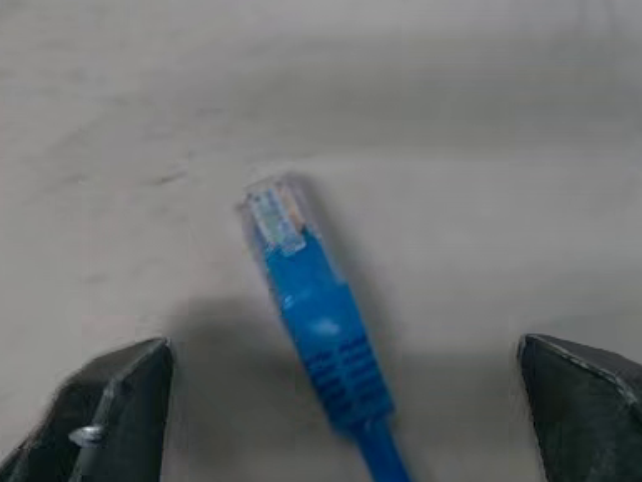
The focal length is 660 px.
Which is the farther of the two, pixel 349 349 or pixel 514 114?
pixel 514 114

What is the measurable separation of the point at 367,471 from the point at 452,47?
8.1 cm

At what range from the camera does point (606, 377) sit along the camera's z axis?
0.079m

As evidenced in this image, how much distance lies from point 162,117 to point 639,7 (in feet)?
0.320

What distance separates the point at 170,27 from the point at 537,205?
76 millimetres

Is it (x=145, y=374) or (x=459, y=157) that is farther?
(x=459, y=157)

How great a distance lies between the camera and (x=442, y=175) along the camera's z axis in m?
0.118

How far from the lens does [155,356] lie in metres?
0.093

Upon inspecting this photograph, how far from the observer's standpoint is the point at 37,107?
120mm

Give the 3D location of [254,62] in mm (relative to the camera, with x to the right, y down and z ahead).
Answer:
(-13, -34, 126)

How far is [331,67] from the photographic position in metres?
0.127

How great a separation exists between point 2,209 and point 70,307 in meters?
0.023

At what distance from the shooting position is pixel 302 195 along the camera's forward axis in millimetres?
115

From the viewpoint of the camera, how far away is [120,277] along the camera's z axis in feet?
0.352

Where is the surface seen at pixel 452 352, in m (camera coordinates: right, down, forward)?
(0.021, 0.018, 0.105)

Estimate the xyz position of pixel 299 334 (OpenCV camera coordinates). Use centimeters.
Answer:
(-0.3, 1.5, 10.1)

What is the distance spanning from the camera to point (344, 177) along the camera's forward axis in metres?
0.117

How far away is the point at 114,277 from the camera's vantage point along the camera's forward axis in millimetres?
107

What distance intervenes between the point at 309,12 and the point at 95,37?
0.042 m
